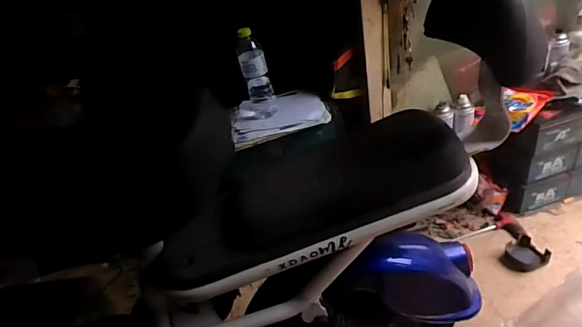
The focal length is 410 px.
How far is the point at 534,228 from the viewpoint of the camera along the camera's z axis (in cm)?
112.3

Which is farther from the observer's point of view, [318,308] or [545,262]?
[545,262]

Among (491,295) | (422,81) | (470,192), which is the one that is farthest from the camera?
(422,81)

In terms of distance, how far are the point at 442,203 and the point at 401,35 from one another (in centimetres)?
61.7

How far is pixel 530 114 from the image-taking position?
104.0 cm

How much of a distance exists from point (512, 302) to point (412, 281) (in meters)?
0.46

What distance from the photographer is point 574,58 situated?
1.10 m

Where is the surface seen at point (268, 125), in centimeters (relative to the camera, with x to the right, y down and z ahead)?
(-5.4, -9.2, 101.3)

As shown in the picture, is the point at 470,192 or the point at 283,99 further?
the point at 283,99

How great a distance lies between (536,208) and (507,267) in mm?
242

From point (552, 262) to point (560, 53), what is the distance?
55.0 cm

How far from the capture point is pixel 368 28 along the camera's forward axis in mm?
982

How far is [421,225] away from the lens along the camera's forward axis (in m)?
1.18

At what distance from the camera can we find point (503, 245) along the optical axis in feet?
3.51

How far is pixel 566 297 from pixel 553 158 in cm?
45.2

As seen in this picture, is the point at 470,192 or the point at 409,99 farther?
the point at 409,99

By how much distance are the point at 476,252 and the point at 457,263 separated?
0.46 meters

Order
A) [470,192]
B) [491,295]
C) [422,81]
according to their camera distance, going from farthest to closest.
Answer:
[422,81]
[491,295]
[470,192]

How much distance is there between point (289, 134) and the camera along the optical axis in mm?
1015

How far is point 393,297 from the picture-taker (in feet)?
2.15

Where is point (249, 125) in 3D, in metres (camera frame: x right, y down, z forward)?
(-0.105, -0.095, 1.043)

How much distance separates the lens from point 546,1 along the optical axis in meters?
1.10

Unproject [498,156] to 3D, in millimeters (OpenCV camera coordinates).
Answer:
(578, -21, 1153)
